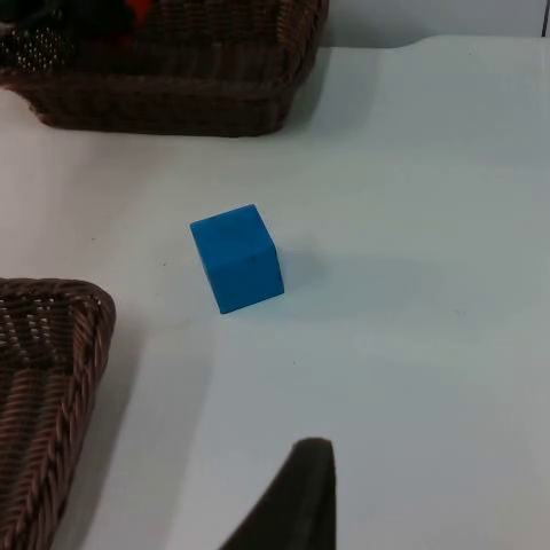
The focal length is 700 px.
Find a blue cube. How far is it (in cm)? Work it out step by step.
Position in the image: (233, 240)
Edge pixels: (224, 213), (255, 303)
Apparent size = √((255 − 224)² + (303 − 213)²) = 95 px
True size ≈ 6.8 cm
Depth = focal length × true size ÷ apparent size = 700 × 6.8 ÷ 95 = 50.1 cm
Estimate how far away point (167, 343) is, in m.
0.488
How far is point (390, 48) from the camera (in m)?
0.726
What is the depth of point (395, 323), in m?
0.492
